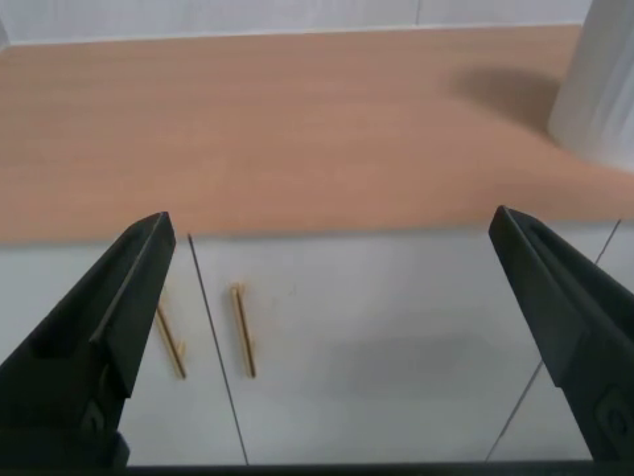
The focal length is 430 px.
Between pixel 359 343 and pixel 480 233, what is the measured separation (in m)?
0.180

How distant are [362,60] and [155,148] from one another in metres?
0.369

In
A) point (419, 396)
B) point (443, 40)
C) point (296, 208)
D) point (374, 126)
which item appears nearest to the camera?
point (296, 208)

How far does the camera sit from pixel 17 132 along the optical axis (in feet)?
1.512

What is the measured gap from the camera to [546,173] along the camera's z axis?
0.384 m

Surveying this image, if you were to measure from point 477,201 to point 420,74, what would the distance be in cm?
31.8

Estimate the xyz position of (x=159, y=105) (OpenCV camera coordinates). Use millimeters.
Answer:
(-193, -162, 515)

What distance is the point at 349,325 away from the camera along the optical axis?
17.50 inches

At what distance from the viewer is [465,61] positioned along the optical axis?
2.113 ft

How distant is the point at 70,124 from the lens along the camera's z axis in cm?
47.5

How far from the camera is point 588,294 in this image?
0.311ft

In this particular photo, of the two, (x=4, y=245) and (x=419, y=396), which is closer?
(x=4, y=245)

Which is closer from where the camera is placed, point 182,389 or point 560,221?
point 560,221

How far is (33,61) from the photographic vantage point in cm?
67.6

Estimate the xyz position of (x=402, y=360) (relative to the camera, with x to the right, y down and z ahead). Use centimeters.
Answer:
(9.7, 14.1, 49.4)

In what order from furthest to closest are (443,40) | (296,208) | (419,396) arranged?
(443,40) > (419,396) > (296,208)

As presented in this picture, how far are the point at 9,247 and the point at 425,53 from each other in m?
0.616

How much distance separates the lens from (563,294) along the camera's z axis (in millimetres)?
97

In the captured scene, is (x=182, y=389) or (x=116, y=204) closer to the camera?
(x=116, y=204)

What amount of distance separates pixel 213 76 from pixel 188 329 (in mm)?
364

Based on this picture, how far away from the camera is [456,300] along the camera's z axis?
0.424 meters

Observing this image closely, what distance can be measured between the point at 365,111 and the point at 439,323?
0.817 ft

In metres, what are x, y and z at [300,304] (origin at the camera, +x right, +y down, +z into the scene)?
(-0.017, 0.065, 0.418)
